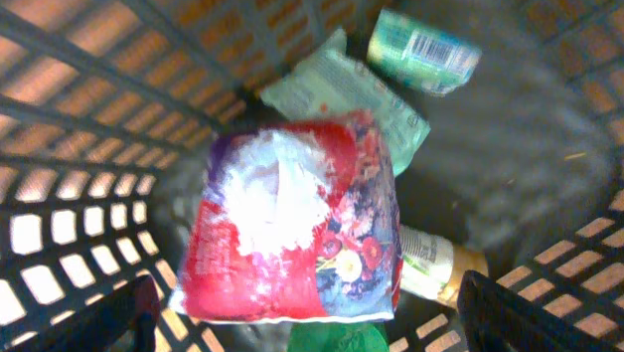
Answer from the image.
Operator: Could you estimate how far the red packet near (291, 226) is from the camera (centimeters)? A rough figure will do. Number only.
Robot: 17
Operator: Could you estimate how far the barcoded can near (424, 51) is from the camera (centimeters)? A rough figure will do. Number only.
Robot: 23
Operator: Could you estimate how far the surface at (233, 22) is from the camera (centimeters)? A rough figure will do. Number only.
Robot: 17
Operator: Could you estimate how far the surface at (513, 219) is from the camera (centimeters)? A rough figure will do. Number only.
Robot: 27
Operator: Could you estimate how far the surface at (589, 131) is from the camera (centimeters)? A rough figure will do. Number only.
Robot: 26
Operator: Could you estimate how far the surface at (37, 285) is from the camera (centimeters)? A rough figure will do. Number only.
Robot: 18
